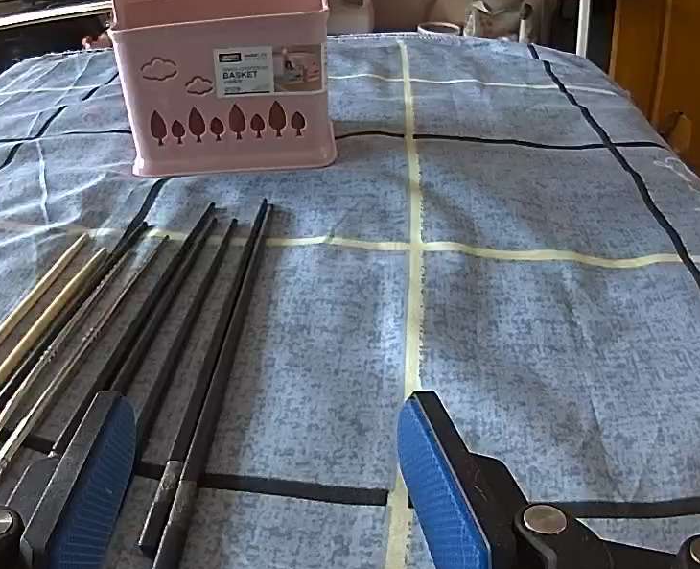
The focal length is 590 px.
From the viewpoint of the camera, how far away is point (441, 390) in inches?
9.23

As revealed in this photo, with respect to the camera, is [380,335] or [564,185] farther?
[564,185]

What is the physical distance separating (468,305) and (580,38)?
4.058 ft

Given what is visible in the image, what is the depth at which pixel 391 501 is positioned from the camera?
195mm

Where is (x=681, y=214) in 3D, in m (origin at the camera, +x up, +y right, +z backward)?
(0.042, 0.219, -0.342)

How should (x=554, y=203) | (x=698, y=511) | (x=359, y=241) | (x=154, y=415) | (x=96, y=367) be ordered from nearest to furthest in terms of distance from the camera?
(x=698, y=511) < (x=154, y=415) < (x=96, y=367) < (x=359, y=241) < (x=554, y=203)

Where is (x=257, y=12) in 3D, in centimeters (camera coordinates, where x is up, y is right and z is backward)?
(19.0, -6.1, -38.0)

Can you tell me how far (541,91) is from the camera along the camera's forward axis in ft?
1.758

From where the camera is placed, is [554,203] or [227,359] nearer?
[227,359]

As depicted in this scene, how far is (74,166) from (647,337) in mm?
400

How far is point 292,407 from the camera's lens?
230mm

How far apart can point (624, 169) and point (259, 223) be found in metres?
0.267

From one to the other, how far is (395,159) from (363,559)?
28.7cm

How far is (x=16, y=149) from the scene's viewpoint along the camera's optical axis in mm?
443

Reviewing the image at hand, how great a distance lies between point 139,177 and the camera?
396 millimetres

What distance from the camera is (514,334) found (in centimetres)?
26.6

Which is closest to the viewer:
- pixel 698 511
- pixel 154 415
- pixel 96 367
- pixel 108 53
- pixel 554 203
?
pixel 698 511

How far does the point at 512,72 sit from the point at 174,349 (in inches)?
19.21

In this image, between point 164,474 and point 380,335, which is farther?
point 380,335

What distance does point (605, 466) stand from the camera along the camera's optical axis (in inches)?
7.89

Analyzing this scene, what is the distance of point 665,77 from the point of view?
1368 millimetres

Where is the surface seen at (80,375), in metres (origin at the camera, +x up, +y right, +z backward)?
(-0.042, -0.119, -0.242)

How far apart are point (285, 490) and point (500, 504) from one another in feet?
0.414
